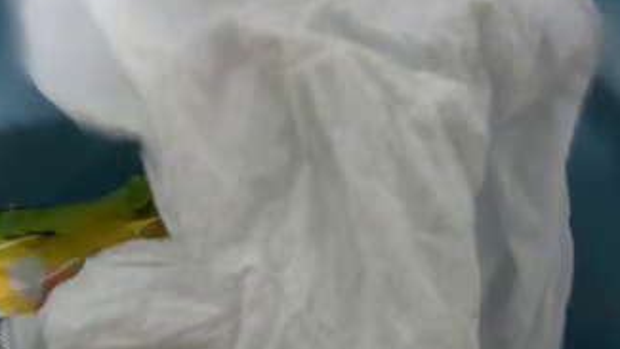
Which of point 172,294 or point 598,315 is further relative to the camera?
point 598,315

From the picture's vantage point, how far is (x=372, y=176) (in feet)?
0.306

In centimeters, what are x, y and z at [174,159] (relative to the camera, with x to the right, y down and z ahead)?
(-2.0, -0.2, 9.6)

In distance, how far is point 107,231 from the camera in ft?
0.327

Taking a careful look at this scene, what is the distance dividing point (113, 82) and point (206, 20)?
1.8 centimetres

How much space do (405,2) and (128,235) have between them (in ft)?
0.188

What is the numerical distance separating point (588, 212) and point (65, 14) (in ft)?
0.323

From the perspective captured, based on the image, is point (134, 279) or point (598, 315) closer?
point (134, 279)

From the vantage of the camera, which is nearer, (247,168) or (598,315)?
(247,168)

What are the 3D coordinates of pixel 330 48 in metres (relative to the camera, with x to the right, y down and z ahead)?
(0.003, -0.020, 0.097)

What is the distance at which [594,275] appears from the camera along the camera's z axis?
0.378 feet

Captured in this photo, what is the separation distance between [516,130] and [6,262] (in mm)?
84

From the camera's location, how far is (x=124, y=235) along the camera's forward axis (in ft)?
0.327

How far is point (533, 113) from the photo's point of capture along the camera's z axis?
0.348 ft

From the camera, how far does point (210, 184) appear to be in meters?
0.095

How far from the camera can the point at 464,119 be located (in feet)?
0.324

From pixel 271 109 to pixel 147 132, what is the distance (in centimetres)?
2.0

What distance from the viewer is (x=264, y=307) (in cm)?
8.9

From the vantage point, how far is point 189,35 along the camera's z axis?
0.326 ft

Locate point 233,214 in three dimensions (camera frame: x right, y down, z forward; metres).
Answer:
(-0.011, 0.006, 0.095)

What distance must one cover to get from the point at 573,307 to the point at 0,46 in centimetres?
11.2
